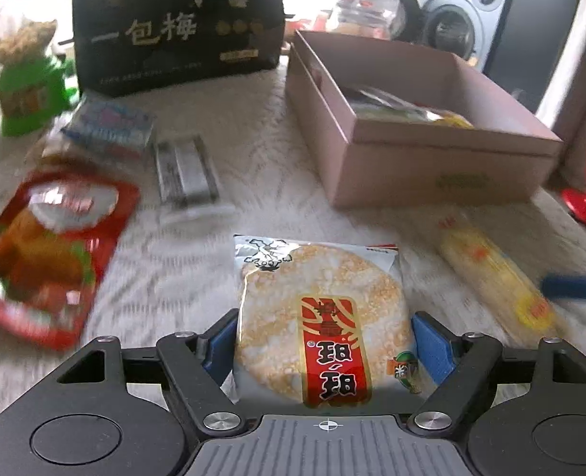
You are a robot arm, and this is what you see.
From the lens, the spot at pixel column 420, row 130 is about 20 centimeters away.
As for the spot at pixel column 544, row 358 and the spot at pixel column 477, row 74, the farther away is the spot at pixel column 477, row 74.
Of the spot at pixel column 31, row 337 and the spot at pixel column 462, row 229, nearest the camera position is the spot at pixel column 31, row 337.
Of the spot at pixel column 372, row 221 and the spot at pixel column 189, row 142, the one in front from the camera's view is the spot at pixel column 372, row 221.
